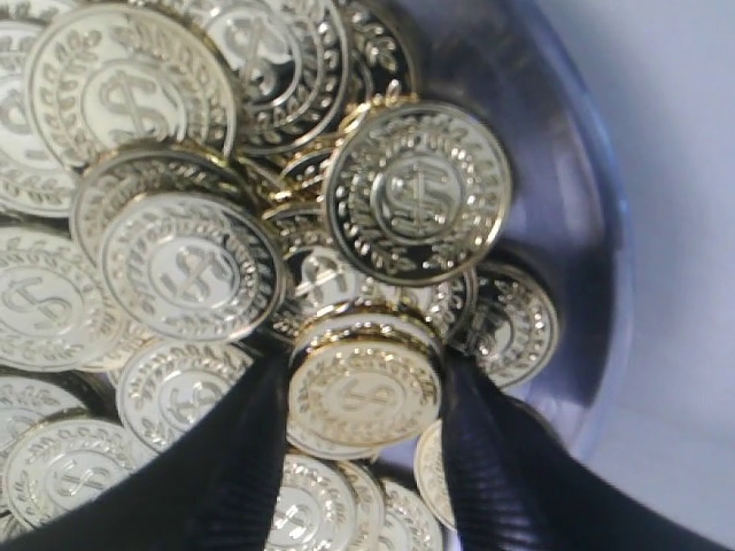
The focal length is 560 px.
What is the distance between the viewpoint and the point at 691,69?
0.331ft

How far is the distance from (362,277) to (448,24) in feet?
0.158

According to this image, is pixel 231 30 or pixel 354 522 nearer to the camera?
pixel 231 30

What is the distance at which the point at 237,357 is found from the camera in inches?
4.69

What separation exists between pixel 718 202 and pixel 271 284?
0.293 ft

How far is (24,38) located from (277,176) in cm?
4.6

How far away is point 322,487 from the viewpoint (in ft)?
0.446

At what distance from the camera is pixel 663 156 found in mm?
108

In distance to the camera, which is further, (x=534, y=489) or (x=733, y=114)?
(x=733, y=114)

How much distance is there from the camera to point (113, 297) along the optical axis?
0.112 m

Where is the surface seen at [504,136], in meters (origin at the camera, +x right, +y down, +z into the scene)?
(0.026, -0.021, 0.105)

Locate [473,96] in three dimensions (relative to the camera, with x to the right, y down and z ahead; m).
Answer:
(0.019, -0.027, 0.102)

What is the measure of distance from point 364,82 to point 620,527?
7.5 cm

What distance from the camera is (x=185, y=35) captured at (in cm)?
9.3

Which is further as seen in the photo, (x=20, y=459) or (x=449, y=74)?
(x=20, y=459)

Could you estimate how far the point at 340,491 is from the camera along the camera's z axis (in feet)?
0.449

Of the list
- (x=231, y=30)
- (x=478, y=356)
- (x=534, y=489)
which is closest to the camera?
(x=534, y=489)

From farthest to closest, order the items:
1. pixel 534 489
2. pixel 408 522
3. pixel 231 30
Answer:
pixel 408 522 > pixel 231 30 > pixel 534 489

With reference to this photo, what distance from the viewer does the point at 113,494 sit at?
0.227 ft

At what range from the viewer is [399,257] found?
0.107m

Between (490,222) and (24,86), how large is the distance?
0.275ft

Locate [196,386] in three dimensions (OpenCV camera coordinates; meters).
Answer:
(-0.036, 0.029, 0.122)

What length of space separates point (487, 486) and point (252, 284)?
55 millimetres
